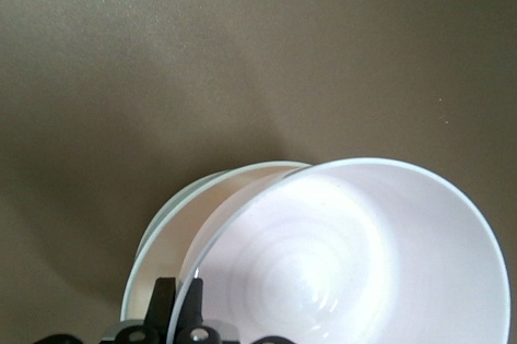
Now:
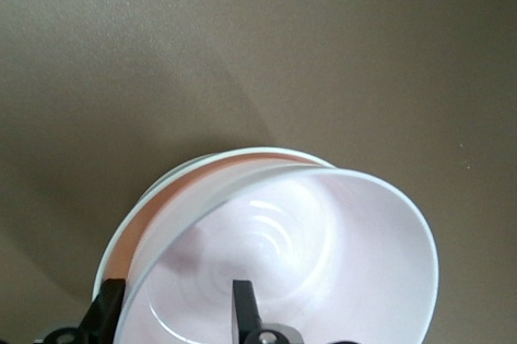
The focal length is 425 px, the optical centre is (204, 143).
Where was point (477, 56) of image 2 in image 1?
[456, 9]
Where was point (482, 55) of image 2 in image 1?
[461, 8]
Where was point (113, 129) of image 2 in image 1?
[87, 73]
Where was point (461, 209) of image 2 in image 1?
[439, 165]
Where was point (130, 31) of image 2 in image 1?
out of view
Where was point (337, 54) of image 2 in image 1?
[316, 2]
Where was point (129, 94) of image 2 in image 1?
[103, 37]
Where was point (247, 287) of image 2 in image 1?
on the gripper
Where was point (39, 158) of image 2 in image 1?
[11, 102]
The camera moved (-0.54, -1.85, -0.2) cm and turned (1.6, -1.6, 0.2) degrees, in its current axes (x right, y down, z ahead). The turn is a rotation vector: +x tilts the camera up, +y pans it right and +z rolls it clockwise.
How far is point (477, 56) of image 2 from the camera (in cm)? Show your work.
In image 1: (456, 9)
Lens distortion: small
Corrected for the turn = (456, 9) rotated by (-1.6, 1.6, -0.2) degrees = (470, 19)
Disparity in y = 19 - 56 = -37 px
Pixels from centre = 19 - 143 = -124 px
Depth = (focal length * move down - pixels from centre * move ahead) / disparity = (425 * (-1.85) - (-124) * (-0.2)) / (-37) = (-786.25 - 24.8) / (-37) = -811.05 / (-37) = 21.9 cm
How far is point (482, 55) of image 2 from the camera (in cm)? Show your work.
In image 1: (461, 8)
Lens distortion: small
Corrected for the turn = (461, 8) rotated by (-1.6, 1.6, -0.2) degrees = (475, 18)
Disparity in y = 18 - 55 = -37 px
Pixels from centre = 18 - 143 = -125 px
Depth = (focal length * move down - pixels from centre * move ahead) / disparity = (425 * (-1.85) - (-125) * (-0.2)) / (-37) = (-786.25 - 25) / (-37) = -811.25 / (-37) = 21.9 cm
